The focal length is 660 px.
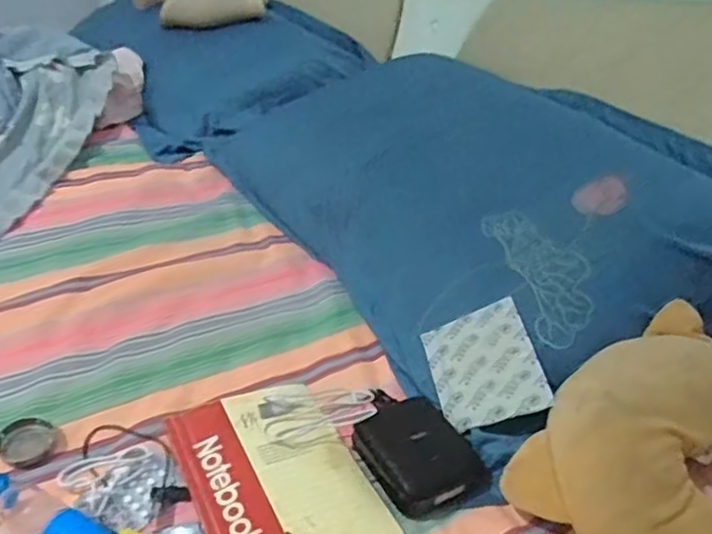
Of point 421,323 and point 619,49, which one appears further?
point 619,49

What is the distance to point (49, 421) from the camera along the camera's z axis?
587 mm

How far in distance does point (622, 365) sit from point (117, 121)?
3.017ft

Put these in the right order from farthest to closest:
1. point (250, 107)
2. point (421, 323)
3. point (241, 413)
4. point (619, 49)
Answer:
point (250, 107) → point (619, 49) → point (421, 323) → point (241, 413)

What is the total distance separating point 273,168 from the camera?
3.109ft

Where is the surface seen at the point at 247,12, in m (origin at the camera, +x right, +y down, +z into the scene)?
(-0.204, -0.479, 1.242)

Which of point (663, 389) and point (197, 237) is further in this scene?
point (197, 237)

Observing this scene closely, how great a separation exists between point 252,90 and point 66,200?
1.257 feet

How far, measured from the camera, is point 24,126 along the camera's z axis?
962 millimetres

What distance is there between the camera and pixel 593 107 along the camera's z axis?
2.824 ft

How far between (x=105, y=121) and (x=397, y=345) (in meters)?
0.730

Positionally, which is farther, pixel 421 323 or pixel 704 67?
pixel 704 67

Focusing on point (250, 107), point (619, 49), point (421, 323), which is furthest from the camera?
point (250, 107)

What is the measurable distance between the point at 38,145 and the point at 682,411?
0.886 m

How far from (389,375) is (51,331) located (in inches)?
14.78

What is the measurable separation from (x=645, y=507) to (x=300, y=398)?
0.310 meters

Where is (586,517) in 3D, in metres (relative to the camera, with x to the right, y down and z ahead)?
(0.179, 0.194, 0.504)

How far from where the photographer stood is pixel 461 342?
25.48 inches

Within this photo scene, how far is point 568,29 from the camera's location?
3.125 ft

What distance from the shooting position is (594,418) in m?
0.535

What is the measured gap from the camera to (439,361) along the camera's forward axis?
25.50 inches

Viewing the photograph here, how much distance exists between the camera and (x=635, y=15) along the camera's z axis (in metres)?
0.847

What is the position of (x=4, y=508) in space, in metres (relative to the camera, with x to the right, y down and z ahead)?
(-0.272, 0.187, 0.514)
